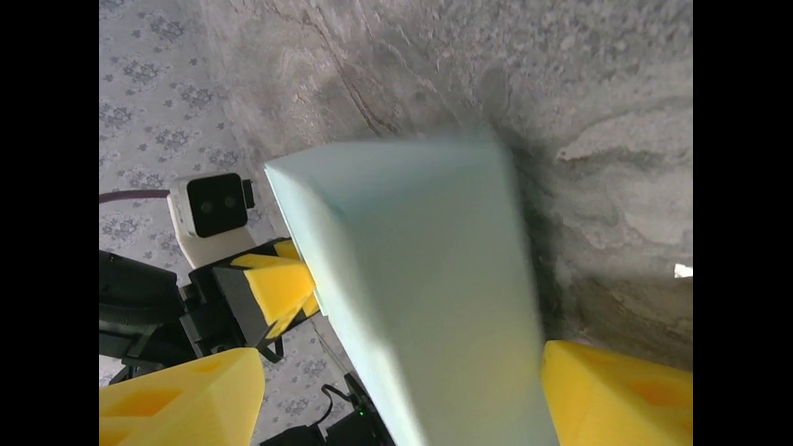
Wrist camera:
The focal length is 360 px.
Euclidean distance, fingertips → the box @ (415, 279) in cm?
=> 2.8 cm away.
